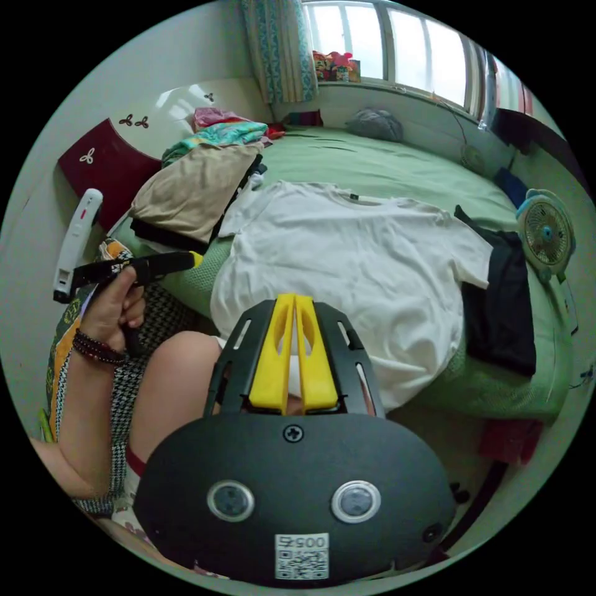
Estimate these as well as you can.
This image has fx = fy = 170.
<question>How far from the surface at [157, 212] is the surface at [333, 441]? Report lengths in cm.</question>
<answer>54.3 cm</answer>
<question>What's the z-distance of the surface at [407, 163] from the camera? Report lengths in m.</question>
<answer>0.597 m</answer>
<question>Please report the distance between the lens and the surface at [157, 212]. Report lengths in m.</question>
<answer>0.327 m</answer>
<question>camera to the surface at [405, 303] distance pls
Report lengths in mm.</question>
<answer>256 mm</answer>
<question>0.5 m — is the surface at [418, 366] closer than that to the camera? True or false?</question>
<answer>true</answer>
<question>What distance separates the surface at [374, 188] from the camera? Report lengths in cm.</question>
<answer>43.5 cm</answer>
